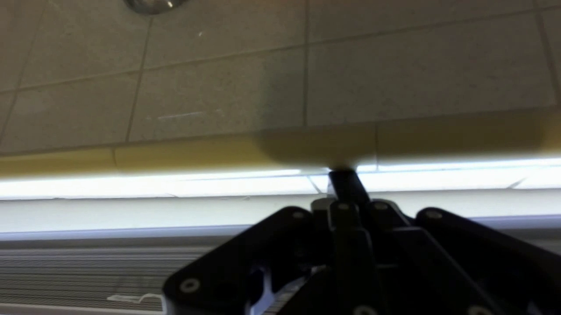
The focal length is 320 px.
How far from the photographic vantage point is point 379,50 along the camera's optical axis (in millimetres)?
163

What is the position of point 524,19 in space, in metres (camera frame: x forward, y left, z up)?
(0.146, -0.109, 0.063)

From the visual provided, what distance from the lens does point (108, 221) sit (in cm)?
25.3

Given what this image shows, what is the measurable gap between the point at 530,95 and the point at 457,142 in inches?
1.39

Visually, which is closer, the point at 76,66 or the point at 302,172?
the point at 302,172

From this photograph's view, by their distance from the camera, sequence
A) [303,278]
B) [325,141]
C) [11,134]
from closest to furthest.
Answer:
[303,278] < [325,141] < [11,134]

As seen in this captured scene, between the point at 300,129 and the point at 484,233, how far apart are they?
0.091m

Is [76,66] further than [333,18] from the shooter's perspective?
Yes

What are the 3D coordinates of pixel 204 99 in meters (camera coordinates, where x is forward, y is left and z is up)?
(0.187, 0.045, 0.034)

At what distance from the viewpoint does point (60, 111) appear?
0.218 m

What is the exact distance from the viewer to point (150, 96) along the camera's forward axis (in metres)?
0.199

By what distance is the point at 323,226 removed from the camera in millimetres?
123

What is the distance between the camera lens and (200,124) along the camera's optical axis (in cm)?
18.3

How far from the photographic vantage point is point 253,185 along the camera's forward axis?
19.8 centimetres

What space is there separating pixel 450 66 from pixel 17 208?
0.348m

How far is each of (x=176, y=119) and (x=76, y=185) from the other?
9.8 centimetres

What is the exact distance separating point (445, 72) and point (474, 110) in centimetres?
2.2

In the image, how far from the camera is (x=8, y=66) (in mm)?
248

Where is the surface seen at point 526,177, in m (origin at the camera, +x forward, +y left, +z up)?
(0.160, -0.121, -0.010)

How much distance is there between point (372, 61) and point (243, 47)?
2.94 inches

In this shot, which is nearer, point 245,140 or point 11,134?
point 245,140

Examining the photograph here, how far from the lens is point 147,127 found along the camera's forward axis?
193 mm

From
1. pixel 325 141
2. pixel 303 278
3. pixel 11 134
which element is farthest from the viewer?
pixel 11 134
